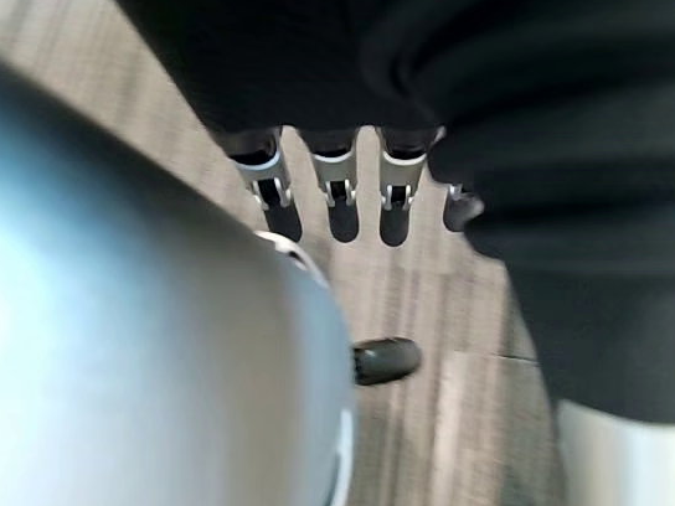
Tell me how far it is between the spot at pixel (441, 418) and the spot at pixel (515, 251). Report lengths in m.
My estimate is 0.579 m.

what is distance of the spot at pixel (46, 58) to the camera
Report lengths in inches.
It's roughly 27.3 in from the lens.

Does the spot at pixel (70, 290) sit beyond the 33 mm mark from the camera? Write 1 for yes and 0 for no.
1

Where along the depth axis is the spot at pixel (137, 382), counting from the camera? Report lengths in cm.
Somewhere near 7.8 cm.

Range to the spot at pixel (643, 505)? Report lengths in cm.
That's 5.6 cm.

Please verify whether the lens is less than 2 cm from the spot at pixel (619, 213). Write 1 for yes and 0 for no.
0

